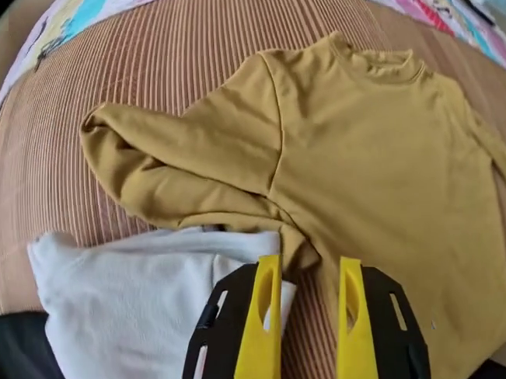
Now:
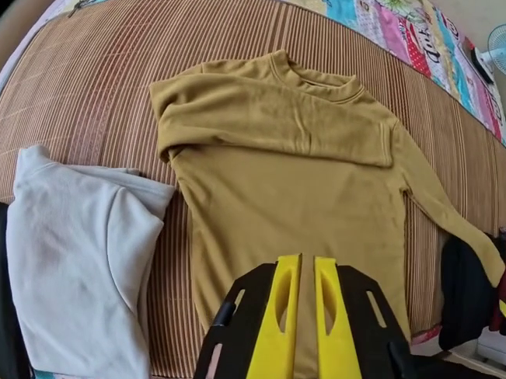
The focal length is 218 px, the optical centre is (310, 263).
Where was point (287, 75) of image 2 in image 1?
[353, 60]
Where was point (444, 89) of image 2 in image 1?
[469, 44]
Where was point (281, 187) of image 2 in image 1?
[398, 194]
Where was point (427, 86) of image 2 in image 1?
[457, 45]
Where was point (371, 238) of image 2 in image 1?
[479, 225]
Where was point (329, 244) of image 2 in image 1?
[451, 243]
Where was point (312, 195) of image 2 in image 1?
[425, 194]
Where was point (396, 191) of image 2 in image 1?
[483, 167]
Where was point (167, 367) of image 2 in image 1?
out of view
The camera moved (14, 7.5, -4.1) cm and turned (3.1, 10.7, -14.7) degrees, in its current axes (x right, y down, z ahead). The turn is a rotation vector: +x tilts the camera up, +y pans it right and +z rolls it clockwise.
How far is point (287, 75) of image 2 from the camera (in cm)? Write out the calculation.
In image 1: (353, 60)
Lens distortion: too large to triangulate
Depth ~ 32.6 cm
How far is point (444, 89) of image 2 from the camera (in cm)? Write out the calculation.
In image 1: (469, 44)
Lens distortion: too large to triangulate
Depth ~ 58.5 cm
